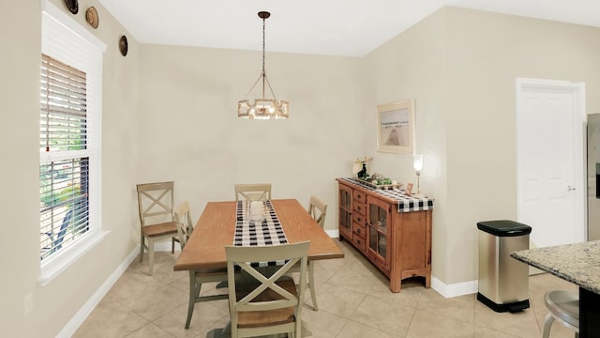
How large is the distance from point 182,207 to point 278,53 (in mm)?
2608

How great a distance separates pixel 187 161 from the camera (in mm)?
4160

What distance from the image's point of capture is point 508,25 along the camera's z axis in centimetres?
300

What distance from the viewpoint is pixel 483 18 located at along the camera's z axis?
2.92 meters

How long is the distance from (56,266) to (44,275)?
0.15 m

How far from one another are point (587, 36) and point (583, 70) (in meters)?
0.38

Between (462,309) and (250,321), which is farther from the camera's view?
(462,309)

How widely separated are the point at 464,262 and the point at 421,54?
2.08 meters

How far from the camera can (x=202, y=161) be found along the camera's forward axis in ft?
13.8

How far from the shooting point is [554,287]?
3012mm

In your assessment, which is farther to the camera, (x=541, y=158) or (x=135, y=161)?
(x=135, y=161)

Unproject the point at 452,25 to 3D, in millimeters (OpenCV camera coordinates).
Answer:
(1380, -1295, 2850)

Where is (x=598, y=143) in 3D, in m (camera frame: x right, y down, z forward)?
(3.01, -0.26, 3.18)

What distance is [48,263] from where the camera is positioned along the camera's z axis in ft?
7.04

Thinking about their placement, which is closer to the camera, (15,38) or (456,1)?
(15,38)

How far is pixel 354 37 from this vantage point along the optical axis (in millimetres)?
3771

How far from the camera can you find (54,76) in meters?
2.26

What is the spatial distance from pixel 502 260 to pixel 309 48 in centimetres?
324

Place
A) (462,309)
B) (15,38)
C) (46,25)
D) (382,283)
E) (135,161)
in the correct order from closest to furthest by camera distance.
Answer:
(15,38), (46,25), (462,309), (382,283), (135,161)

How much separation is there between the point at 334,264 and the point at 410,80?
88.5 inches

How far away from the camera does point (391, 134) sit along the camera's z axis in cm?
386

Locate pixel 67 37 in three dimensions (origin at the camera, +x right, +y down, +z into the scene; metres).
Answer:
(-1.75, -1.00, 2.38)

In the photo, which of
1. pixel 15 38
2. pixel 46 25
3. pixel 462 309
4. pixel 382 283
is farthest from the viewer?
pixel 382 283
